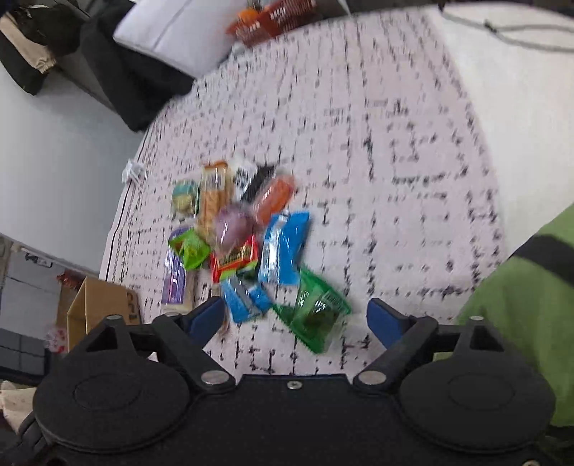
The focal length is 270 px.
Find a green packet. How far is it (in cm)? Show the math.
Location: (316, 315)
Edges: (294, 334), (330, 285)
Apparent size = √((330 − 294)² + (334 − 285)²) = 61 px
Physical size ≈ 4.6 cm
Distance from the camera = focal length × physical size / apparent size = 270 × 4.6 / 61 = 20.4 cm
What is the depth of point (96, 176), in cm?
118.3
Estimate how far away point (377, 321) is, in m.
0.12
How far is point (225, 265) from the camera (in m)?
0.27
